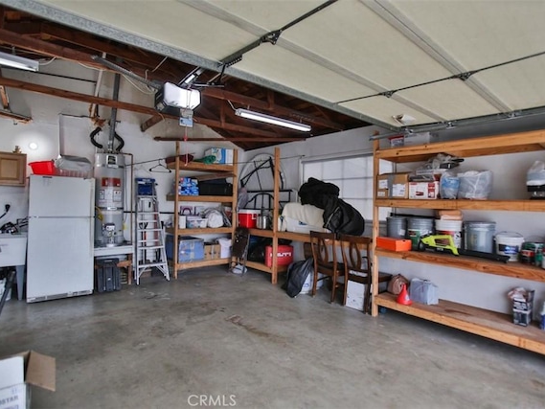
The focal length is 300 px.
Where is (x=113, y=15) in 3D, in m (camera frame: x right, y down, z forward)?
(-0.92, -1.09, 1.74)

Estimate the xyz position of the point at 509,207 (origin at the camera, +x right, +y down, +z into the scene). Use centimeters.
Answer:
(224, 3, 278)

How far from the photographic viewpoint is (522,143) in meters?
2.70

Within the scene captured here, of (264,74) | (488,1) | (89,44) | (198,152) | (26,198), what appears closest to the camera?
(488,1)

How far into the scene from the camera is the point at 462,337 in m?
3.27

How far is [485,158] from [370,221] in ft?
6.10

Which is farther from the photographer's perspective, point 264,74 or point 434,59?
point 264,74

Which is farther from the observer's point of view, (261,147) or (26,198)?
(261,147)

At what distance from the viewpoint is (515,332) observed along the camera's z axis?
2.78 m

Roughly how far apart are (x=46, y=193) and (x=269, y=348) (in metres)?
3.87

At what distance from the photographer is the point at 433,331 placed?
3412 millimetres

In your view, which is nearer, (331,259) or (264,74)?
(264,74)

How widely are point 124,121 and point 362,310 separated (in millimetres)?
5501

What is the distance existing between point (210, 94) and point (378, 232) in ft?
9.76

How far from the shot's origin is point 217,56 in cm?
225

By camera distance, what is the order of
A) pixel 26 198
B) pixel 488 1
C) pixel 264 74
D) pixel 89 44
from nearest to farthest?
pixel 488 1 < pixel 264 74 < pixel 89 44 < pixel 26 198

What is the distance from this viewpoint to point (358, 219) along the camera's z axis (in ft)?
14.9

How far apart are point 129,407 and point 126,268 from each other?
383cm

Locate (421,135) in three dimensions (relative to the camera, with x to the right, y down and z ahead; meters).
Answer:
(1.82, -0.84, 3.59)

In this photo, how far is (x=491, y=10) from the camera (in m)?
1.52

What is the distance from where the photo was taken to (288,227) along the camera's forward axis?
5.55 m

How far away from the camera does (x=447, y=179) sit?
3.29m

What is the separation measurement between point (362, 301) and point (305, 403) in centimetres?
216
